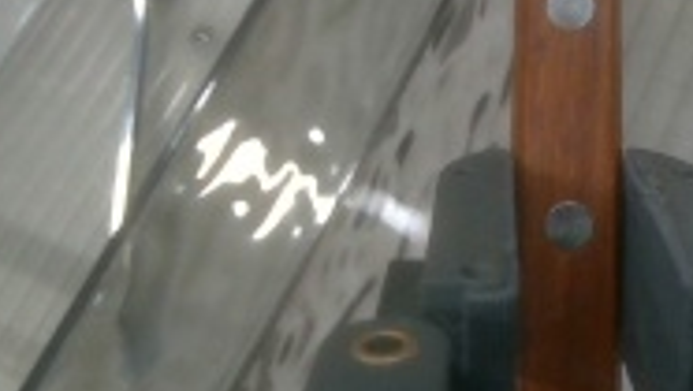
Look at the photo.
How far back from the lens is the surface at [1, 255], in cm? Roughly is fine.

Somewhere near 28 centimeters.

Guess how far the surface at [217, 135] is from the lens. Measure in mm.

183 millimeters, roughly.

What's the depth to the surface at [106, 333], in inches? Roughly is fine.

Its depth is about 7 inches.

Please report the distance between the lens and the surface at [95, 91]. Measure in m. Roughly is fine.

Its depth is about 0.29 meters.

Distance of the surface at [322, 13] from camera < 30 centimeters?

yes

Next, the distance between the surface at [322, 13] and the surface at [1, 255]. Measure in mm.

Estimated: 142 millimeters.

